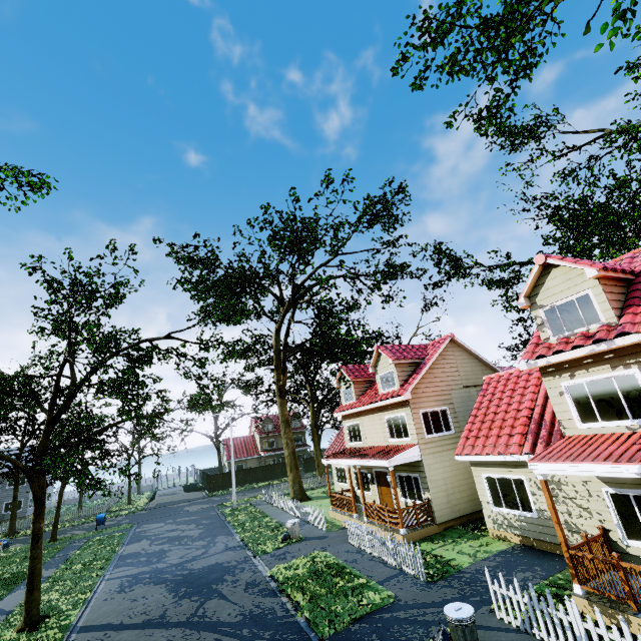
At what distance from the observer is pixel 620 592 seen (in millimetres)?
7352

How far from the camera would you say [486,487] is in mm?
13570

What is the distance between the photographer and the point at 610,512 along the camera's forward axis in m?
8.98

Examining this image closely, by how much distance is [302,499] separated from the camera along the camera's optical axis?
2695 centimetres

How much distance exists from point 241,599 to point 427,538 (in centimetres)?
813

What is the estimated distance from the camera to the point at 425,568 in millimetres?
11711

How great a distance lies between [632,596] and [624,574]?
0.41 meters

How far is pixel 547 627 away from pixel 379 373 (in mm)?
12420

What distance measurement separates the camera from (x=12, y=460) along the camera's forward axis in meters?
12.3

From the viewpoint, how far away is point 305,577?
12461 mm

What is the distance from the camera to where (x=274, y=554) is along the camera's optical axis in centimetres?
1584

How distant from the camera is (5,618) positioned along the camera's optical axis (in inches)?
508

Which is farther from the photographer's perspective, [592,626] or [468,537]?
[468,537]

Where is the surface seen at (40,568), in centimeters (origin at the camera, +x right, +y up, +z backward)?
(-1090, -966, -1248)

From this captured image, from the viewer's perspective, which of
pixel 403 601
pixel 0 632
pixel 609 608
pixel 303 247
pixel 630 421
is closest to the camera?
pixel 609 608

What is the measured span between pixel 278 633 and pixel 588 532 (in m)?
10.1

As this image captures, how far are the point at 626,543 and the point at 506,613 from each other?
3779 millimetres

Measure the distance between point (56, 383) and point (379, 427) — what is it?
1615 cm

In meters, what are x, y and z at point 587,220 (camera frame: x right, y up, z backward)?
(19.53, 7.29, -23.45)

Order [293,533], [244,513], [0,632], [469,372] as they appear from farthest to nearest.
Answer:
[244,513]
[469,372]
[293,533]
[0,632]

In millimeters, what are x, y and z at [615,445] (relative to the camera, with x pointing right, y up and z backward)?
(7506, -3173, -8156)

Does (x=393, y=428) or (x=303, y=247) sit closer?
(x=393, y=428)
